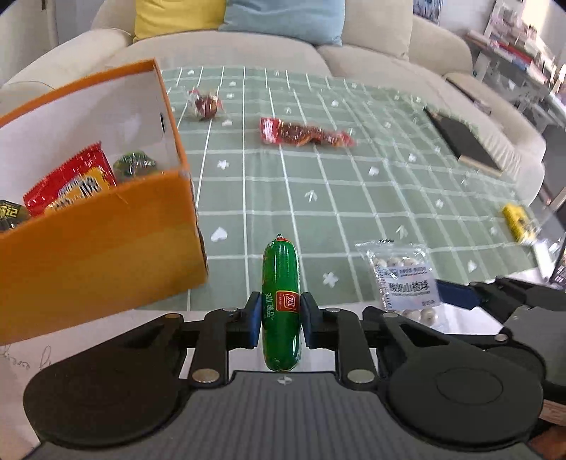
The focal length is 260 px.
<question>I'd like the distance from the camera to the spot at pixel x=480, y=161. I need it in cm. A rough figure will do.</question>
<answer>41 cm</answer>
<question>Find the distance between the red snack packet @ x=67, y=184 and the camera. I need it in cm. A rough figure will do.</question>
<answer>16 cm</answer>
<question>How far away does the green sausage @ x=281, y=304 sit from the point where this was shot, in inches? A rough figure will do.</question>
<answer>5 in</answer>
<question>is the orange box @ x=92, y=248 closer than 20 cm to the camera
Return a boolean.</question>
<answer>true</answer>
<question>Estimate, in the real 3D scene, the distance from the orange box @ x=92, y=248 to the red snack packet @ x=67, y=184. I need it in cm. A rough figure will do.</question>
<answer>10 cm</answer>
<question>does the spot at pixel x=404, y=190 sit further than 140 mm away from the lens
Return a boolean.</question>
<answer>true</answer>
